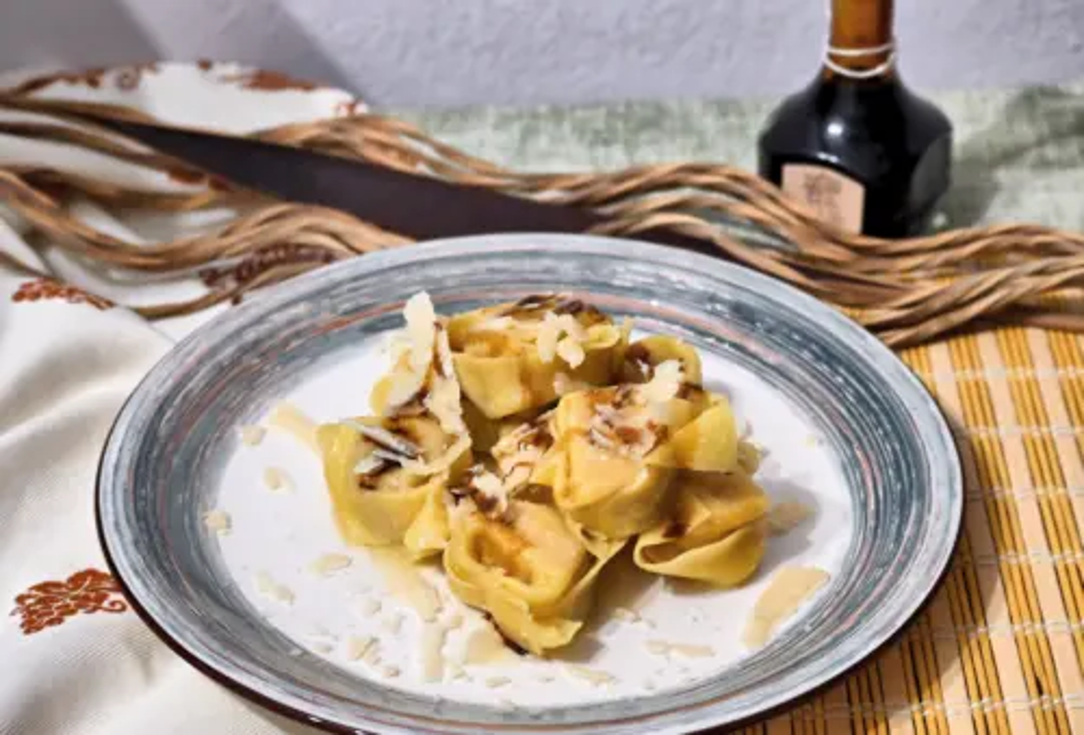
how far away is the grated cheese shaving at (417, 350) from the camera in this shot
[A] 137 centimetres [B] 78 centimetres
[B] 78 centimetres
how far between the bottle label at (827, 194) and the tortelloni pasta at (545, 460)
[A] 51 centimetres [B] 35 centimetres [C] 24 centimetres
[C] 24 centimetres
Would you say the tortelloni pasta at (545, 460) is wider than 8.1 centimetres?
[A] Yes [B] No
[A] Yes
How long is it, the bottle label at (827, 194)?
4 centimetres
